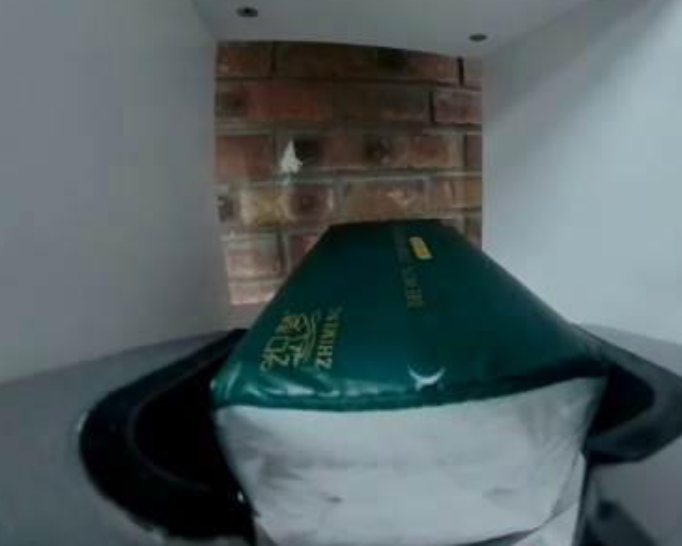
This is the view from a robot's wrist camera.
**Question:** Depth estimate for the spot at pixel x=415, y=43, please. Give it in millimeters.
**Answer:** The spot at pixel x=415, y=43 is at a depth of 186 mm.

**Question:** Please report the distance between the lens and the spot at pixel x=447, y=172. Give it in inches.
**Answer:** From the lens, the spot at pixel x=447, y=172 is about 13.1 in away.

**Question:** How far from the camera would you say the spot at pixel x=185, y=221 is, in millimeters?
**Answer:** From the viewpoint of this photo, the spot at pixel x=185, y=221 is 171 mm away.

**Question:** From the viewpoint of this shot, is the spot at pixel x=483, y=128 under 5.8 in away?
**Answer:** no

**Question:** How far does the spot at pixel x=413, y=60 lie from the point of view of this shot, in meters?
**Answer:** The distance between the lens and the spot at pixel x=413, y=60 is 0.274 m.

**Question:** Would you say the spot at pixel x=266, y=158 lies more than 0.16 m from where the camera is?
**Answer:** yes

